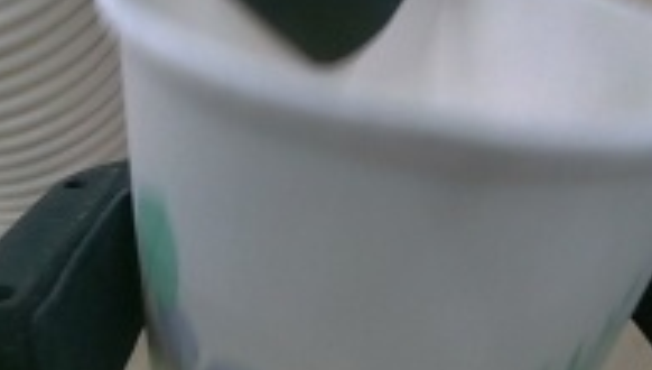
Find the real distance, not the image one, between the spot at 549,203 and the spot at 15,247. 5 cm.
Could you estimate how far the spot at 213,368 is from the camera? 9 cm.
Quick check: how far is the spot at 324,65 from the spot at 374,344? 5 cm.
